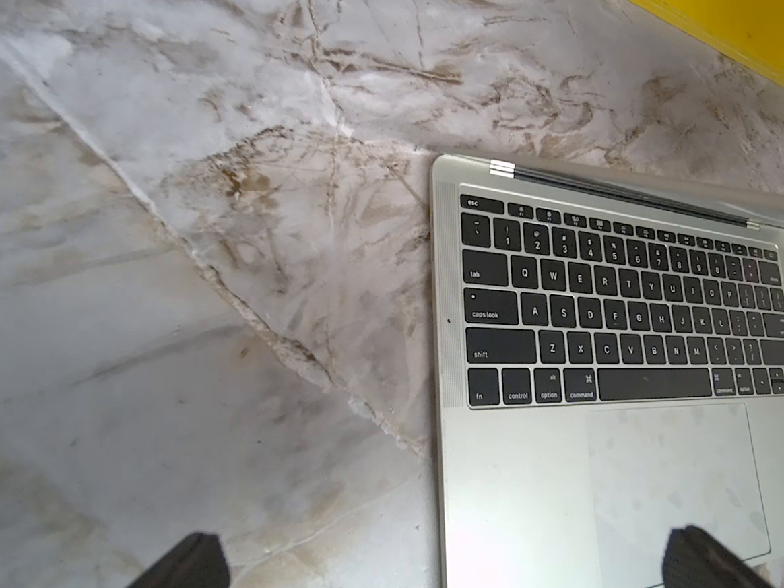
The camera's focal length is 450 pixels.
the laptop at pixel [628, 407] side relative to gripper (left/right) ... right
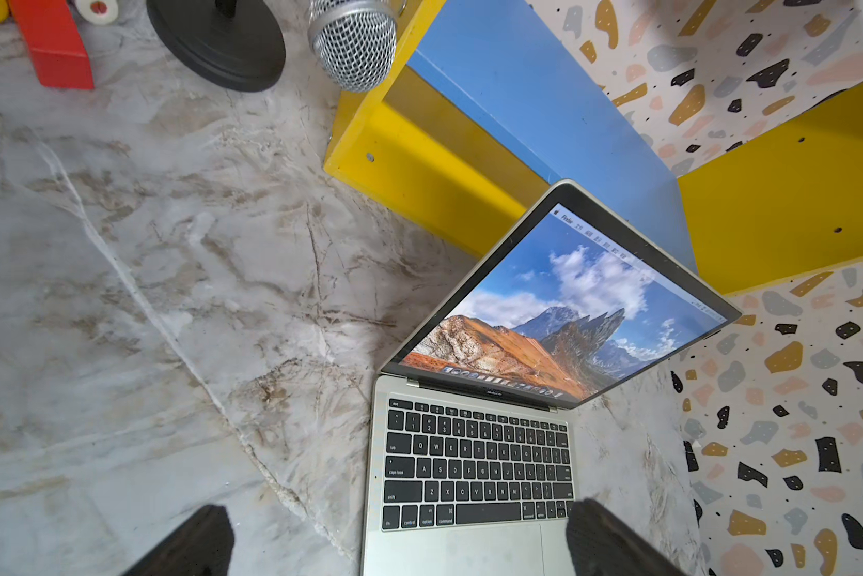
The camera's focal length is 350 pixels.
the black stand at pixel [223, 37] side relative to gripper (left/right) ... left
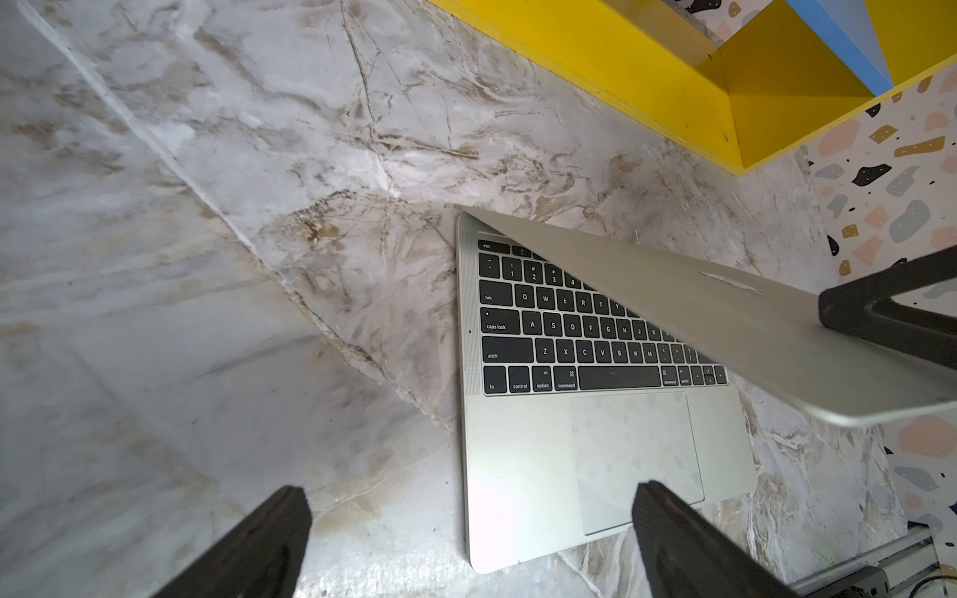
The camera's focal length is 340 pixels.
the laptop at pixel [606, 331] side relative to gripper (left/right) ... right
